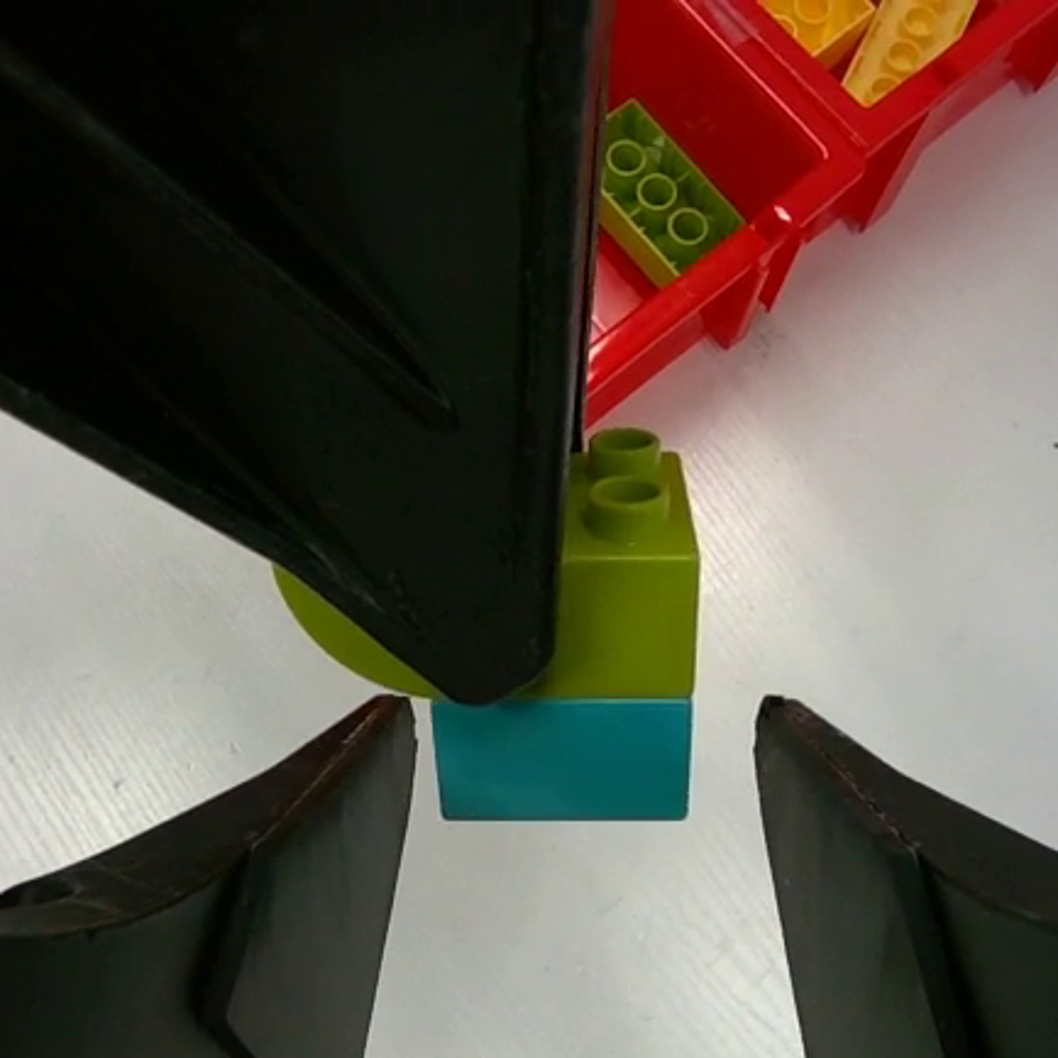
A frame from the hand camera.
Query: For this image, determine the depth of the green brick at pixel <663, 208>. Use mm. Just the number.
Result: 318
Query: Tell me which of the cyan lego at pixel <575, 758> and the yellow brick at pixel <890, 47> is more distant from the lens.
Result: yellow brick
